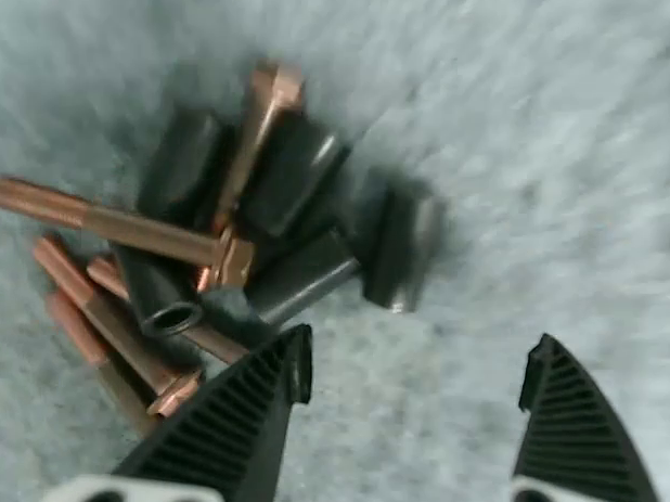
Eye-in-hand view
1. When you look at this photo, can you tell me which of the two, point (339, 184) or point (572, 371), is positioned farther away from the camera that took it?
point (339, 184)
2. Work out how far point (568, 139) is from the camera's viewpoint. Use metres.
about 0.139 meters
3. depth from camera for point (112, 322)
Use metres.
about 0.158 meters
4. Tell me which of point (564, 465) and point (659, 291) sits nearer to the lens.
point (564, 465)
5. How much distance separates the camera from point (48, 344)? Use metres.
about 0.170 meters
